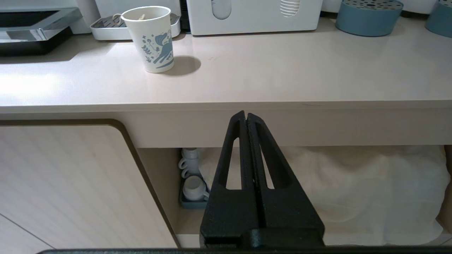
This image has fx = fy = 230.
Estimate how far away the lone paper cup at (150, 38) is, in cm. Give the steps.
True span ≈ 6.2 cm
Edge pixels: (135, 46), (170, 29)
Span in the image = √((170 - 135)² + (46 - 29)²) = 39 px
Depth = focal length · true span / span in the image = 230 · 6.2 / 39 = 36.6 cm
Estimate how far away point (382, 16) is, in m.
0.466
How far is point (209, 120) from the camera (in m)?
0.360
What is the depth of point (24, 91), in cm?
37.4
